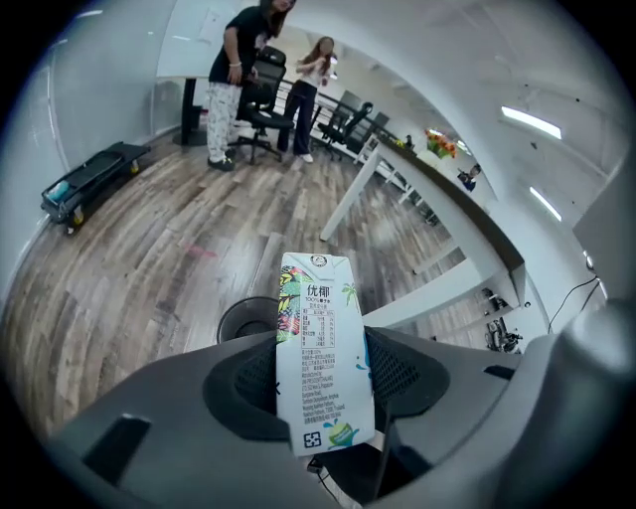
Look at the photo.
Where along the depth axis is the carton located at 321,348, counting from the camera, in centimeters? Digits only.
7.2
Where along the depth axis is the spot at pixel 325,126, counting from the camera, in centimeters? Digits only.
208.5
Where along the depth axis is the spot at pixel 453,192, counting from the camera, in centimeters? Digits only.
23.6
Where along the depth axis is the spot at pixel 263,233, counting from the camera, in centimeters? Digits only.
90.9
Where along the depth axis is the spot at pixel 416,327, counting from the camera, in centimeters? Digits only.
100.8
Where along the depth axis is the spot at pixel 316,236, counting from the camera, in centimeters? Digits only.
110.3
